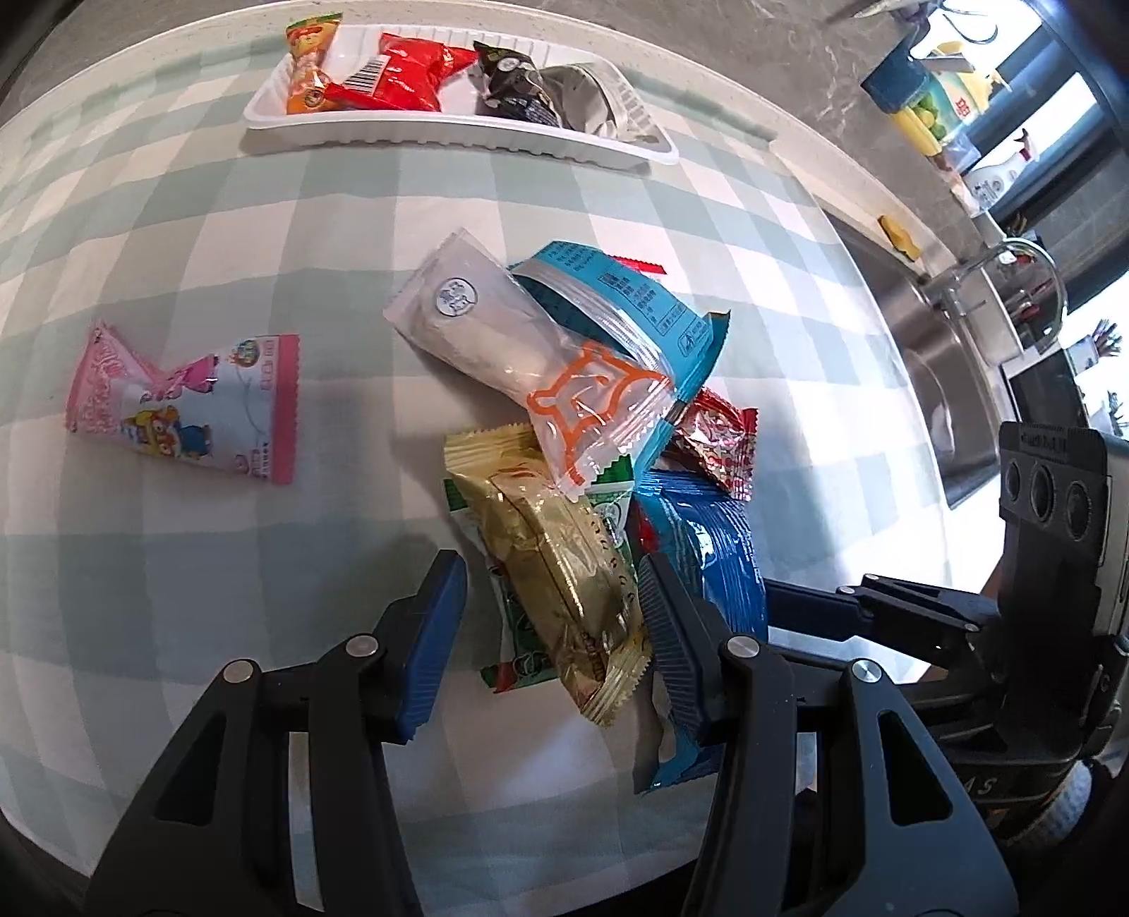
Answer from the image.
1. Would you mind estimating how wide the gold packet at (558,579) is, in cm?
Looks like 3.6 cm.
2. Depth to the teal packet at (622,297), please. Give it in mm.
Maybe 168 mm.
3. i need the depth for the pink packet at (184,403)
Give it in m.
Close to 0.116 m.
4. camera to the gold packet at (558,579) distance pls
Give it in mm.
Depth: 123 mm.
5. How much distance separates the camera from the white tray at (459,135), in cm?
Its depth is about 20.8 cm.
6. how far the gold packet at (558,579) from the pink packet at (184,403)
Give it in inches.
Approximately 5.8 in.
